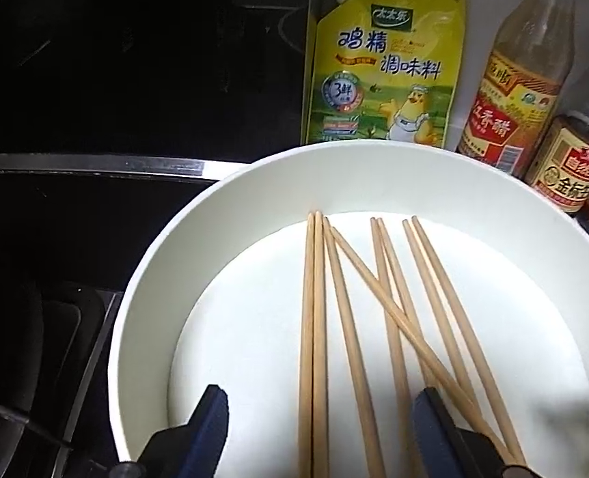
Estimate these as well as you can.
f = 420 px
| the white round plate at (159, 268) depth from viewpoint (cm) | 20.7 |
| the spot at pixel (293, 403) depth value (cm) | 20.9 |
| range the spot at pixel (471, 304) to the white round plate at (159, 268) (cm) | 19.4 |
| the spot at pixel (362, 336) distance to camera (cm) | 23.6 |
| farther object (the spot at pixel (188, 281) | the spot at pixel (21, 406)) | spot at pixel (188, 281) |
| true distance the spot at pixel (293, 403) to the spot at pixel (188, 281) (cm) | 9.1 |
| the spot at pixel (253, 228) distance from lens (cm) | 27.1 |
